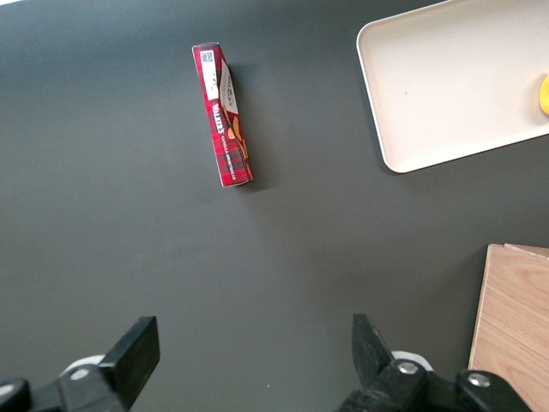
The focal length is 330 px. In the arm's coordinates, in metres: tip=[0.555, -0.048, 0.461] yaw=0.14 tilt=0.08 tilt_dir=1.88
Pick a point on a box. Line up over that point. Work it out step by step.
Box: at (212, 69)
Spot straight below the gripper: (272, 218)
Gap right in the image ~ -0.082 m
Gap up in the image ~ 0.231 m
Image right, in the arm's axes = (cos(yaw), sin(yaw)) = (cos(0.14), sin(0.14)) = (0.990, 0.140)
Image up, in the arm's axes = (-sin(yaw), cos(yaw)) = (-0.140, 0.990)
Move = gap right * image right + gap up * image up = -0.082 * (0.990, 0.140) + 0.231 * (-0.140, 0.990) = (-0.114, 0.217) m
Target = tip + move = (0.555, -0.048) + (-0.114, 0.217) = (0.441, 0.169) m
Length of the move = sqrt((-0.114)**2 + 0.217**2) = 0.245 m
Lined up already (within 0.02 m)? 0.245 >= 0.02, so no
